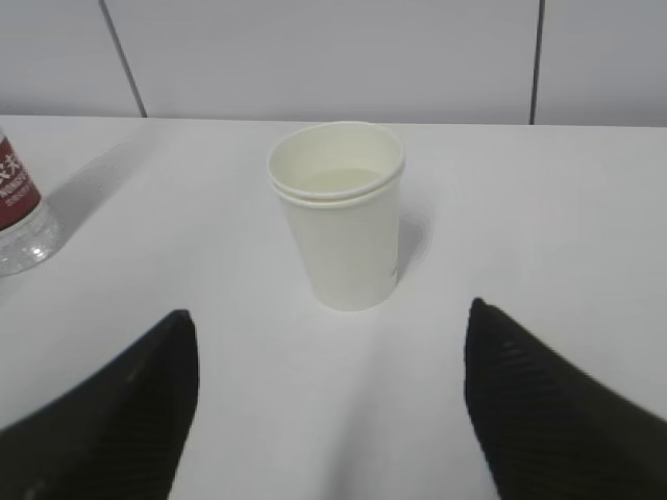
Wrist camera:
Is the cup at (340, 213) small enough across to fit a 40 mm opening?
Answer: no
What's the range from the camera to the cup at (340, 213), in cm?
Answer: 24.0
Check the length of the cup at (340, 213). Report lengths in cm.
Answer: 10.5
